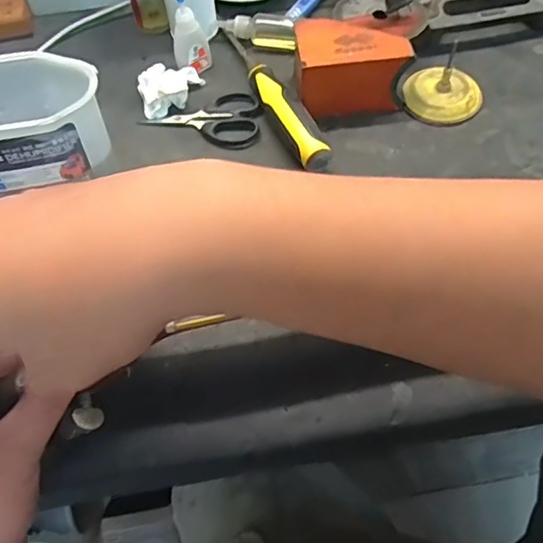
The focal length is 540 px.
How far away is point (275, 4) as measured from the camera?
1.912ft

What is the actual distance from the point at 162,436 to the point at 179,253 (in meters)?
0.20

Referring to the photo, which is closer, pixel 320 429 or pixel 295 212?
pixel 295 212

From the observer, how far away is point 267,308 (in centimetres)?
20.9

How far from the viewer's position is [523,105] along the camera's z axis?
493mm

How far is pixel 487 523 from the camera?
1.00 m

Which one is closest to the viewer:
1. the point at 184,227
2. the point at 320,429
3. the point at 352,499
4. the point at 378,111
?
the point at 184,227

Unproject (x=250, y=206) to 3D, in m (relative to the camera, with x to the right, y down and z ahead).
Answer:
(-0.008, -0.024, 0.201)

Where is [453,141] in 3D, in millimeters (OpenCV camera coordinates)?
(163, -117, 482)

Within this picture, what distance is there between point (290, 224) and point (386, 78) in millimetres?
320

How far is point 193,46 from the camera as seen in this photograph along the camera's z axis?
0.51 metres

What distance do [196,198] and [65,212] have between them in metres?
0.05

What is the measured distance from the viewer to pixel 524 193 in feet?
0.72

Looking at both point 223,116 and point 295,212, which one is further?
point 223,116

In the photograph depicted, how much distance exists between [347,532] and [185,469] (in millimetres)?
226

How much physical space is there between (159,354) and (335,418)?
13.0 centimetres

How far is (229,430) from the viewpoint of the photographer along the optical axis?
362 millimetres

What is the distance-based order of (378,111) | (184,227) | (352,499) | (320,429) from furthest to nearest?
1. (352,499)
2. (378,111)
3. (320,429)
4. (184,227)

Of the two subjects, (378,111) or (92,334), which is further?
(378,111)

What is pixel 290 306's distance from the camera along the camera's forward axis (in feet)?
0.68

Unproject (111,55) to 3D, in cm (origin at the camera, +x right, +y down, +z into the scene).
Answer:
(-17.1, -23.1, 57.1)

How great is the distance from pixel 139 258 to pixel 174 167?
4.5cm

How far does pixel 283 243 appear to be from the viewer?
0.649 ft
